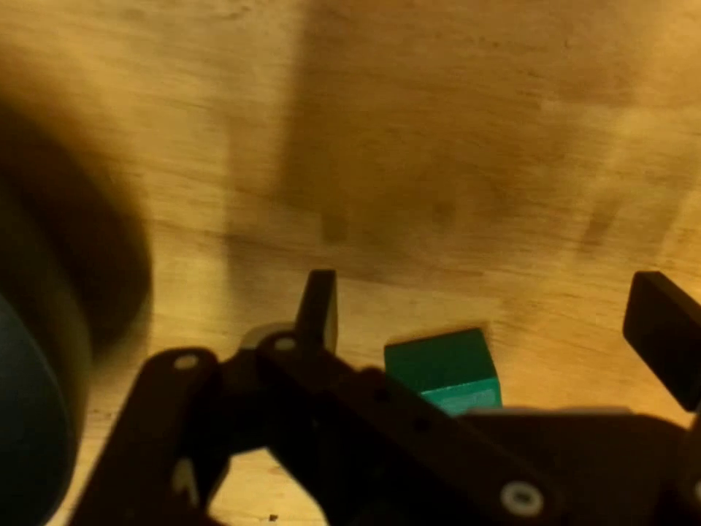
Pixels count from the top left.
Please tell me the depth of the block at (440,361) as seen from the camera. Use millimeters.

Roughly 200 millimeters.

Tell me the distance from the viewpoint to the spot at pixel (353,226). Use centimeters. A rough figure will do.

18 centimeters or so.

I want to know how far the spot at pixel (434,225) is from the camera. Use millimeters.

That's 185 millimeters.

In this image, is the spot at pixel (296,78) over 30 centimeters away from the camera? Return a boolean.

False

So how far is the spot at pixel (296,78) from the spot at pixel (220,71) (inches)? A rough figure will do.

Roughly 1 inch in a straight line.

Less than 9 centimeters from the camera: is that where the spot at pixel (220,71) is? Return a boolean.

False

